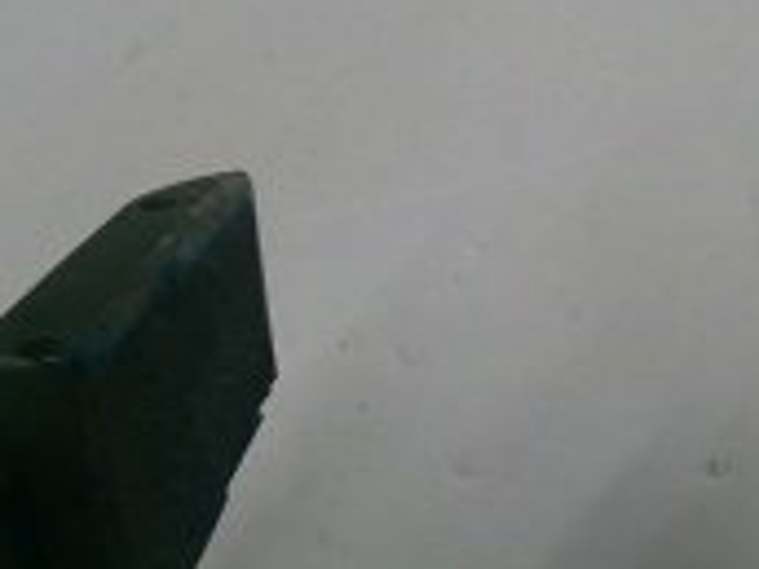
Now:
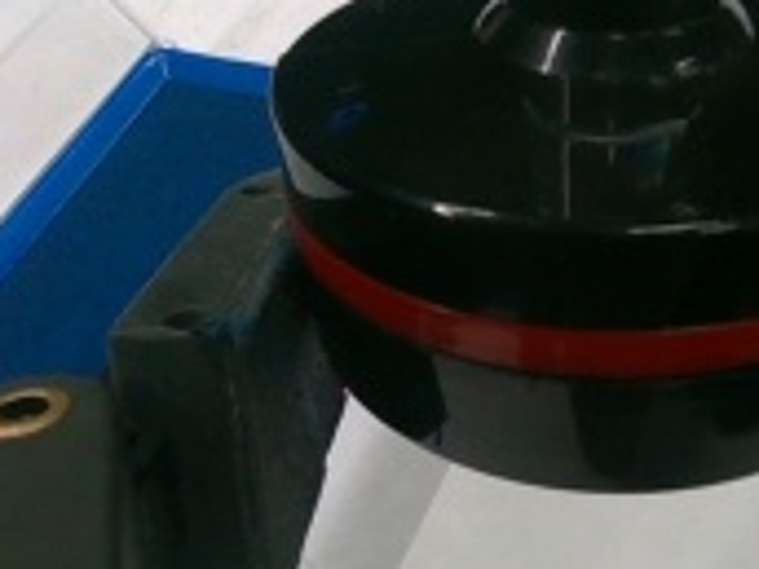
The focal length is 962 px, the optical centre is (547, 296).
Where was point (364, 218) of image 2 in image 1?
moved
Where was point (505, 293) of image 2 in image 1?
moved
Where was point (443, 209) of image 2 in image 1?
out of view
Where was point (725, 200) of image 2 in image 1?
moved
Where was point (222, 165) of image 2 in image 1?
out of view
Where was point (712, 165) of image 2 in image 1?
moved
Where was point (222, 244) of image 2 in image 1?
on the gripper
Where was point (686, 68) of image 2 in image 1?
moved
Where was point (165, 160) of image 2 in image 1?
out of view
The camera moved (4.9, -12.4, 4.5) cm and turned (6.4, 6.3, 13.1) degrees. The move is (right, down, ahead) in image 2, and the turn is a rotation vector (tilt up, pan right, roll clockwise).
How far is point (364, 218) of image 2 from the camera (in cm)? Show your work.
In image 1: it moved, so can't triangulate
Estimated depth ~ 6.4 cm
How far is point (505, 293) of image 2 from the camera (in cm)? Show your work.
In image 1: it moved, so can't triangulate
Estimated depth ~ 6.1 cm
